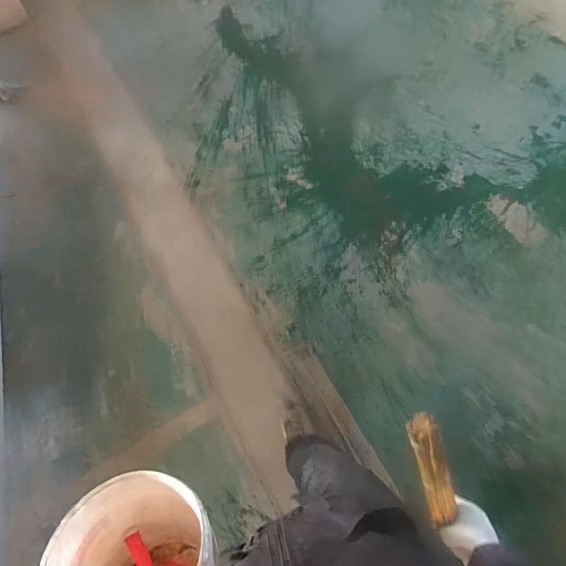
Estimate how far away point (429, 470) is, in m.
0.62
